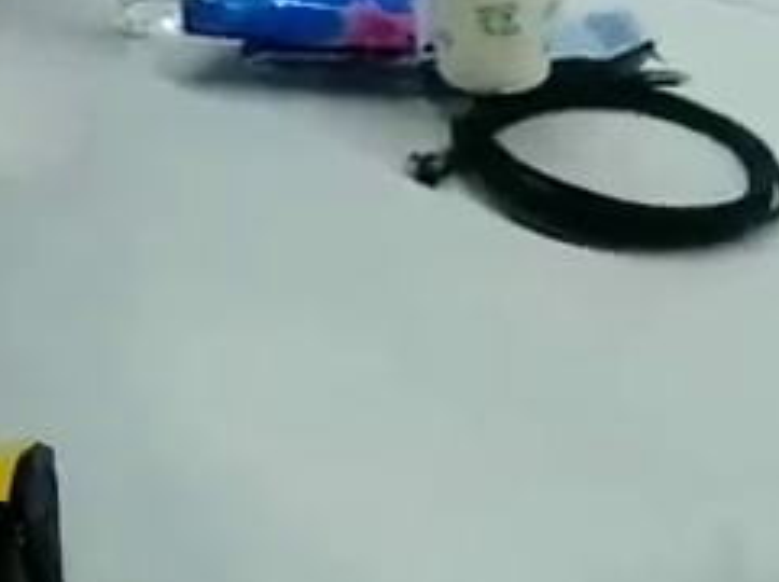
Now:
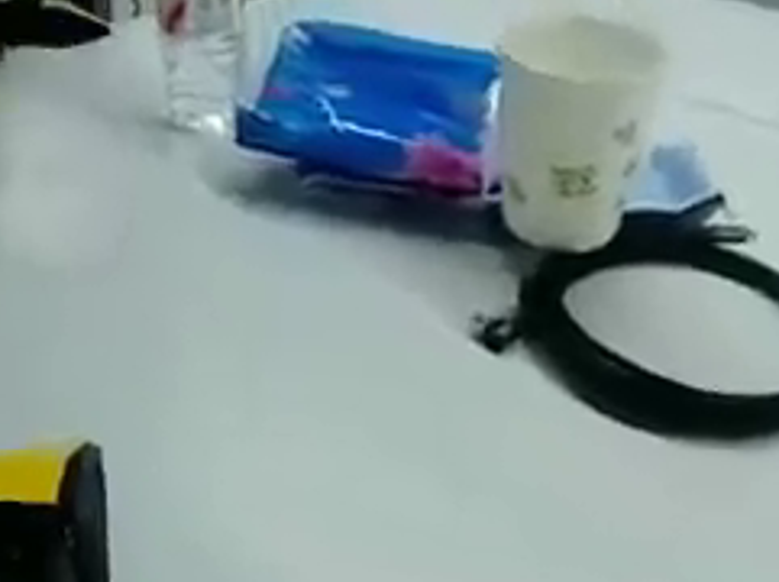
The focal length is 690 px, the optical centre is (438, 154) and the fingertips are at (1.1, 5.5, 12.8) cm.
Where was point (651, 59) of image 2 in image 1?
out of view
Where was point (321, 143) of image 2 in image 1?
[263, 20]
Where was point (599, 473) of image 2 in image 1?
[536, 291]
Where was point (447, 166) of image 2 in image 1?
[382, 28]
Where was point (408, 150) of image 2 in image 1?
[344, 17]
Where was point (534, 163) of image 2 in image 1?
[460, 8]
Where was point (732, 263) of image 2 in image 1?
[667, 105]
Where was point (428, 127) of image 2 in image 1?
out of view
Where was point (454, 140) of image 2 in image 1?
[387, 6]
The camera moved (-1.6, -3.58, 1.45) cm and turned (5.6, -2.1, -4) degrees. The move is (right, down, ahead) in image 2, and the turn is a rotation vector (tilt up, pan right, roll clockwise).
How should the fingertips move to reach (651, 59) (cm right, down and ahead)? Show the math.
Same point in image 1: out of view, so can't triangulate
Depth ~ 27.2 cm
Right of the camera ~ 8.7 cm
Down from the camera ~ -3.9 cm
Offset = (right, down, depth) - fingertips = (8.7, -3.9, 27.2) - (1.1, 5.5, 12.8) = (7.6, -9.4, 14.4) cm
Between the fingers? no
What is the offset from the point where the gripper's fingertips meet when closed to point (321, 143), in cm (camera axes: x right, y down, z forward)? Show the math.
Same point in image 1: (263, 20)
Lens distortion: too large to triangulate
Depth ~ 33.9 cm
Right of the camera = (x - centre x) * depth / focal length = (321 - 438) * 33.9 / 690 = -5.7 cm
Down from the camera = (y - centre y) * depth / focal length = (143 - 154) * 33.9 / 690 = -0.5 cm
Offset = (right, down, depth) - fingertips = (-5.7, -0.5, 33.9) - (1.1, 5.5, 12.8) = (-6.8, -6.0, 21.1) cm
Between the fingers? no
